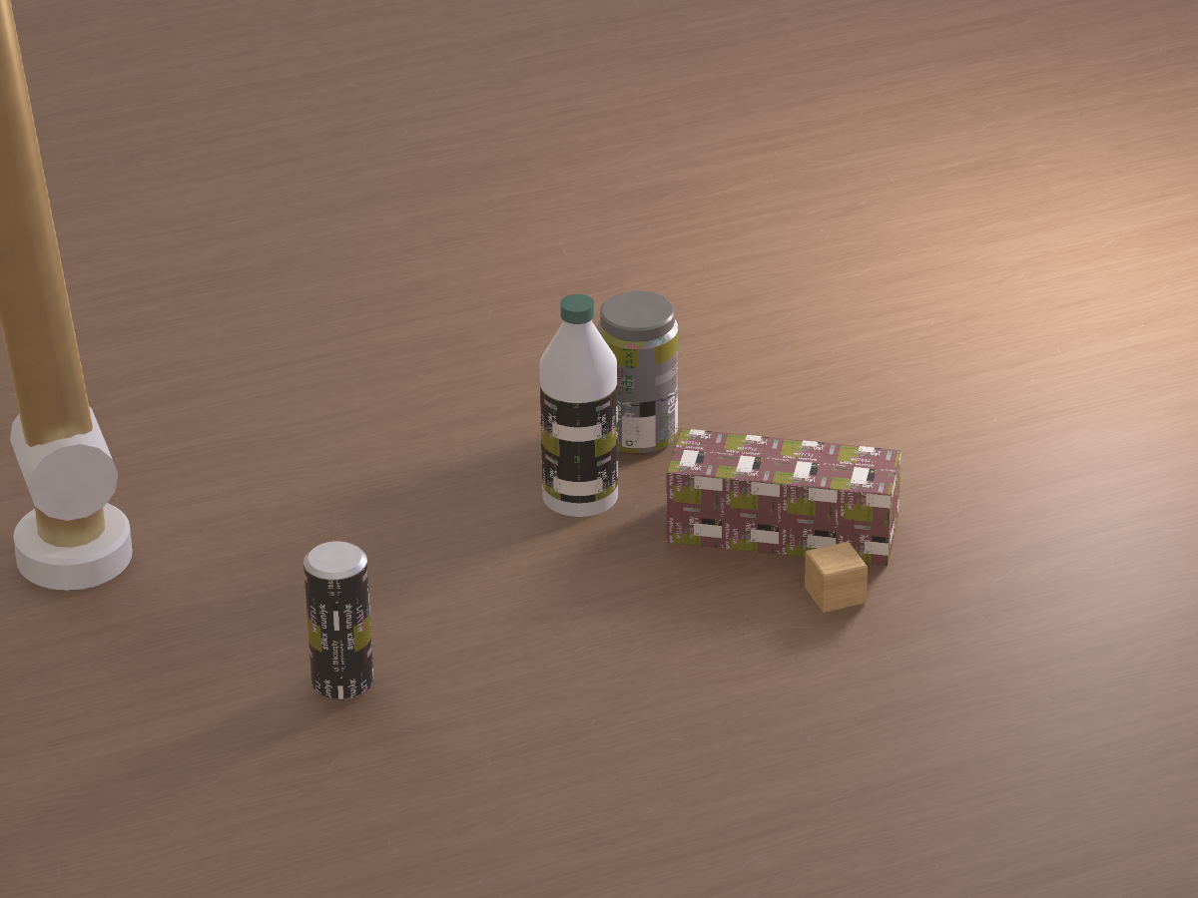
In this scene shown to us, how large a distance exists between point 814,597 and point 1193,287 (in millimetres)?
659

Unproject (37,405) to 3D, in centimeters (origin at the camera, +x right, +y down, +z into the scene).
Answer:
(-48.4, -3.7, 322.7)

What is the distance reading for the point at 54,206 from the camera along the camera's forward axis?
12.730ft

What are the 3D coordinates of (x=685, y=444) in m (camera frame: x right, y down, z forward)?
(0.078, -0.004, 3.361)

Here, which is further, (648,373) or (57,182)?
(57,182)

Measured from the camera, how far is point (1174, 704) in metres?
3.164

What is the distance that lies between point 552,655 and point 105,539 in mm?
420

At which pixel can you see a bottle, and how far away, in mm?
(578, 415), 3342 mm

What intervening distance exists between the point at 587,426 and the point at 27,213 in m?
0.549

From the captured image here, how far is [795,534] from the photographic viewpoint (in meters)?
3.335

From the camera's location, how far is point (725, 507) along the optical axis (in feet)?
10.937

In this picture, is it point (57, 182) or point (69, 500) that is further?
point (57, 182)

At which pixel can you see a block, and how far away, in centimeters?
(836, 577), 325.9 centimeters

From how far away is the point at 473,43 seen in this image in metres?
4.170

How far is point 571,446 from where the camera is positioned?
3.361 m

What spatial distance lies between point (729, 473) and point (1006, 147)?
0.791 m

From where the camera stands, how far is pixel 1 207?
3.110 m

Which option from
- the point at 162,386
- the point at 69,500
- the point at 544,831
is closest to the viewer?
the point at 544,831

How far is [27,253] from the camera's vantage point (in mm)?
3139
